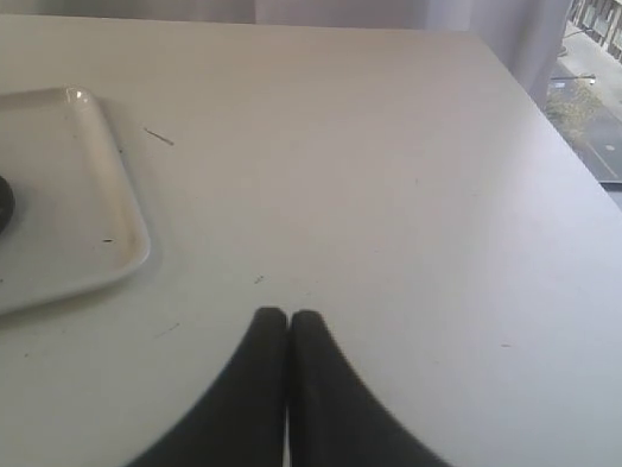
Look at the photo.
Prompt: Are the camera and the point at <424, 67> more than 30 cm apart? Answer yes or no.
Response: yes

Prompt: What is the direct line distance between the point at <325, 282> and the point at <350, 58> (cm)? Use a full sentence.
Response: The Euclidean distance from the point at <325, 282> to the point at <350, 58> measures 38.4 cm.

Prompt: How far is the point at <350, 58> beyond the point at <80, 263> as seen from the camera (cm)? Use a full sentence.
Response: Seen from the camera, the point at <350, 58> lies further off than the point at <80, 263> by about 30.5 cm.

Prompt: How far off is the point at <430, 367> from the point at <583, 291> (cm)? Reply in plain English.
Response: Straight-line distance, the point at <583, 291> to the point at <430, 367>: 12.6 cm.

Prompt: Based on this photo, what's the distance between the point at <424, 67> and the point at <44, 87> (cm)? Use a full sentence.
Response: Measured point to point, the point at <424, 67> and the point at <44, 87> are 41.0 cm apart.

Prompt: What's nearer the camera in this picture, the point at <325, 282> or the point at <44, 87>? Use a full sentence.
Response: Looking at the point at <325, 282> and the point at <44, 87>, the camera sits closer to the point at <325, 282>.

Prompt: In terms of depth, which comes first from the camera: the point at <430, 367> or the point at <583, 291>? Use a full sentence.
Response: Looking at the point at <430, 367> and the point at <583, 291>, what sits nearer the lens is the point at <430, 367>.

